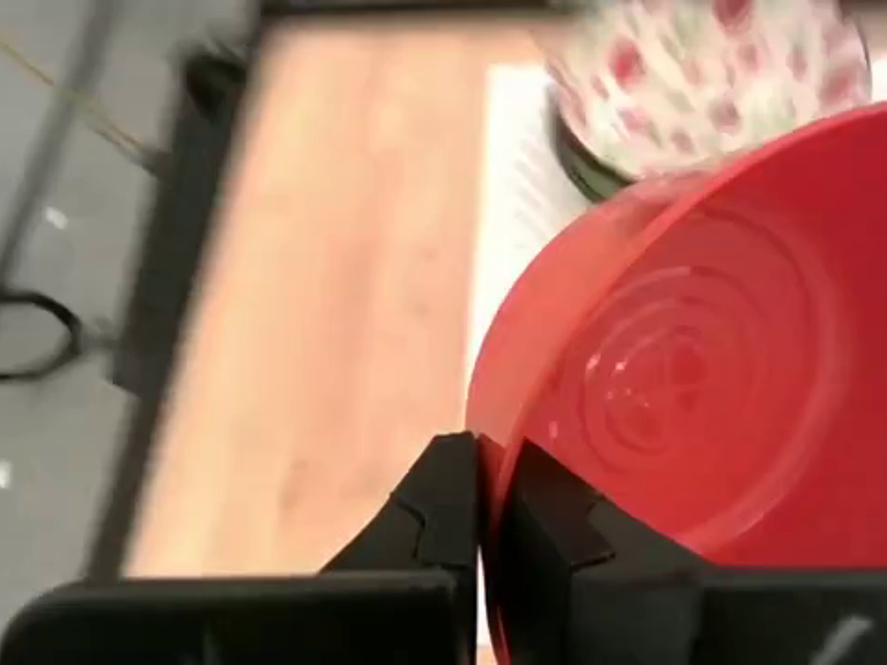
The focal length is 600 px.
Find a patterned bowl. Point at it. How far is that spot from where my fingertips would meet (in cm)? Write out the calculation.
Where the fingertips would meet: pixel (468, 443), depth ≈ 11.0 cm
Patterned bowl: pixel (690, 76), depth ≈ 27.6 cm
Forward = object depth − fingertip depth = 27.6 − 11.0 = 16.6 cm
Right of the fingertips ≈ 11.9 cm
Down from the fingertips ≈ -14.1 cm
Straight-line distance = √(forward² + right² + down²) = √(16.6² + 11.9² + (-14.1)²) = 24.8 cm
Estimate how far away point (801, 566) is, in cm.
13.9
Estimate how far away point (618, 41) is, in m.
0.271
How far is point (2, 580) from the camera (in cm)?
140.5
